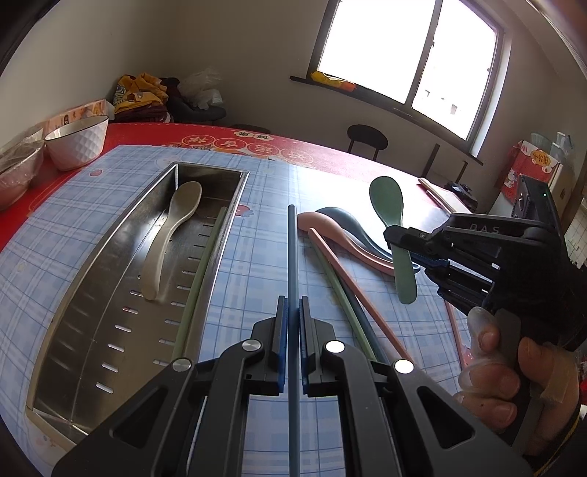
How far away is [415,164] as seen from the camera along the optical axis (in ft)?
4.24

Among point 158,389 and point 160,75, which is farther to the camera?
point 160,75

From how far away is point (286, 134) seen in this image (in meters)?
1.17

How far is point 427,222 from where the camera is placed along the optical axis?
37.4 centimetres

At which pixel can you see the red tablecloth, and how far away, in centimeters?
(330, 154), 52.8 centimeters

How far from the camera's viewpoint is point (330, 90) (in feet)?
3.35

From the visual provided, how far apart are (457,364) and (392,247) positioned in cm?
13.9

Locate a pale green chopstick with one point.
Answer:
(201, 270)

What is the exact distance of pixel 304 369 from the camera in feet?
0.24

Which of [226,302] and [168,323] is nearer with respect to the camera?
[168,323]

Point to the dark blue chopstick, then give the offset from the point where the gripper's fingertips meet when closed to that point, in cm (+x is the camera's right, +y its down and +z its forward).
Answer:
(292, 257), offset (0.1, -2.6, 1.6)

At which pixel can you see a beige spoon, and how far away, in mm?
(158,246), 158 mm

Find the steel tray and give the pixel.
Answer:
(84, 279)

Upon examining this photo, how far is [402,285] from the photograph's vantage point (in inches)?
6.48

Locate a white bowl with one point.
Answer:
(77,141)

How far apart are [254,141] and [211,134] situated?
10.7 cm

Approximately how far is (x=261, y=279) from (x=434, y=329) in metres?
0.18

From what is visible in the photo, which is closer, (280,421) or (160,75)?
(280,421)

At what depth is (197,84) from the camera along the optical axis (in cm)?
79.5

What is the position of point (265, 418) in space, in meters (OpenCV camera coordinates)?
(-0.015, 0.102, 0.103)

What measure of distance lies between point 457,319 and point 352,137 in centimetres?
118.1

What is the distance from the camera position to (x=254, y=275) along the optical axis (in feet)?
0.61

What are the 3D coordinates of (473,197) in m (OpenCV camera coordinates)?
(1.135, -0.288, 1.052)
